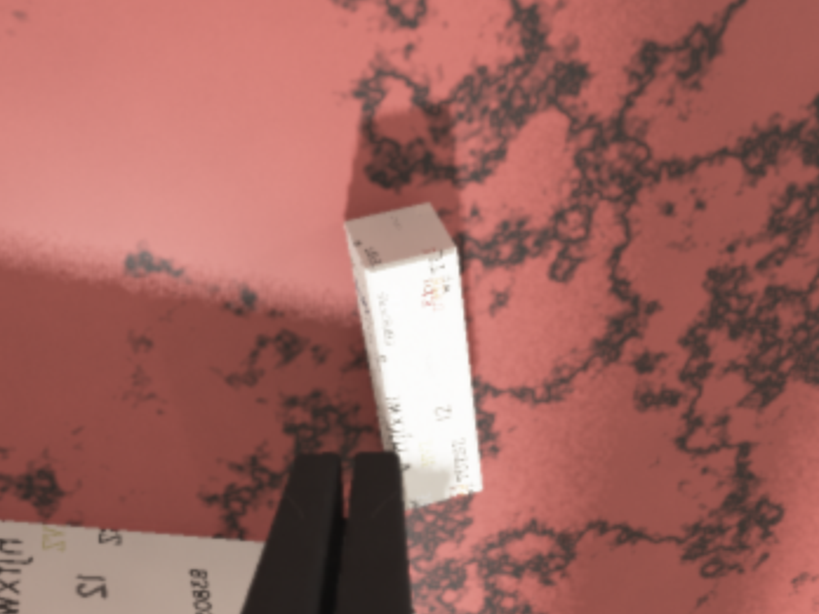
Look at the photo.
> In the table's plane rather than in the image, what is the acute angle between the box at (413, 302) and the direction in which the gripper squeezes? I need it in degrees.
85
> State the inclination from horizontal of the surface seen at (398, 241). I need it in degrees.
90
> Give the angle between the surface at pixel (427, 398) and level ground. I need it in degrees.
0
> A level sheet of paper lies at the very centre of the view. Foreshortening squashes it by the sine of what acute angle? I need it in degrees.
56
